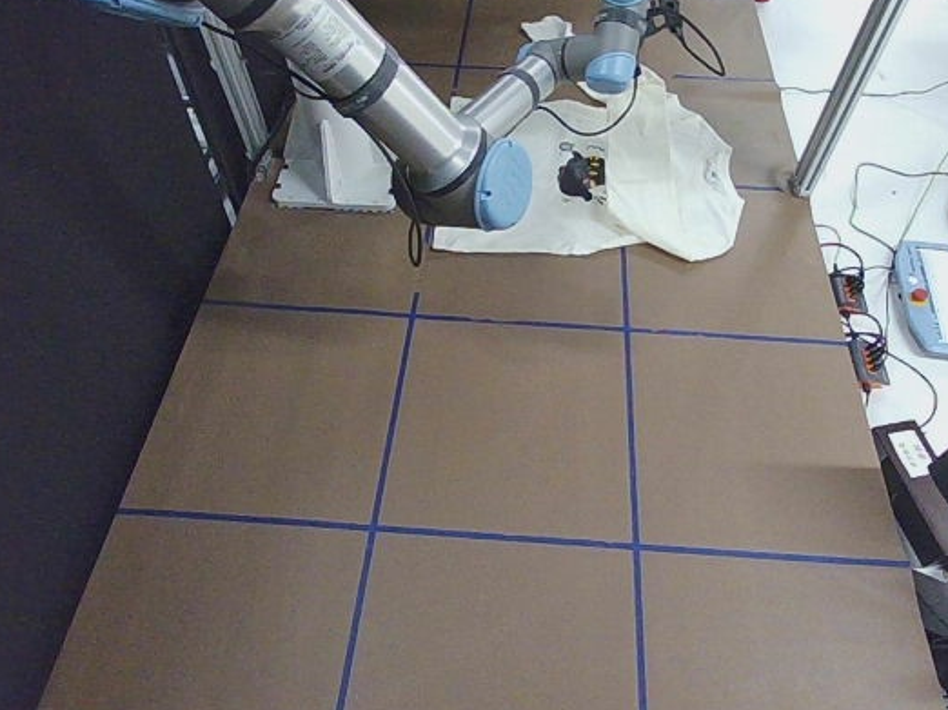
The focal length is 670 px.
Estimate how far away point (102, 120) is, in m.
0.980
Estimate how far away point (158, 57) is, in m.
1.124
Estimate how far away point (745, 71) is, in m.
1.709
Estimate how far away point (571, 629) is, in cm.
93.8
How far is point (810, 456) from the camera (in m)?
1.092
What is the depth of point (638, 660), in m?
0.915
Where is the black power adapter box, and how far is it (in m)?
(930, 529), 1.071 m
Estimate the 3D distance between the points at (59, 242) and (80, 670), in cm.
58.2
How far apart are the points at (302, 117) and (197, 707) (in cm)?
105.1
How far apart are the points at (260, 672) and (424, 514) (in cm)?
30.2
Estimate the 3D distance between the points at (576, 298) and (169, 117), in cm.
79.3
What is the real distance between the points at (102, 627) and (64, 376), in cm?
35.5
